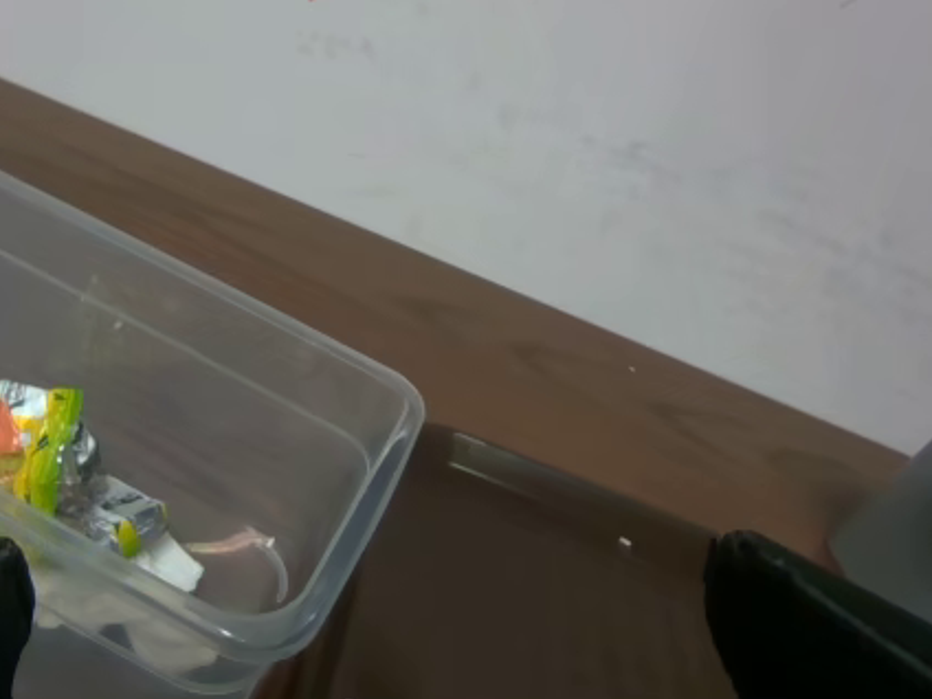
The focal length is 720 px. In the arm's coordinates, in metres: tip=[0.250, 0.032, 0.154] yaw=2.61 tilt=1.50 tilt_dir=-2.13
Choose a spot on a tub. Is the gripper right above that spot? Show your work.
Tub: pixel (214, 319)
Where the gripper would land: below the picture
Error right in the picture ≈ -0.033 m
Error up in the picture ≈ 0.181 m
Picture right, in the arm's axes = (cos(yaw), sin(yaw)) = (cos(2.61), sin(2.61)) = (-0.862, 0.507)
Picture up, in the arm's axes = (-sin(yaw), cos(yaw)) = (-0.507, -0.862)
Move = error right × picture right + error up × picture up = -0.033 × (-0.862, 0.507) + 0.181 × (-0.507, -0.862) = (-0.063, -0.173) m
New position = tip + move = (0.250, 0.032) + (-0.063, -0.173) = (0.187, -0.141) m
Length of the move = √((-0.063)² + (-0.173)²) = 0.184 m
Lined up (within 0.02 m)? 0.184 ≥ 0.02, so no
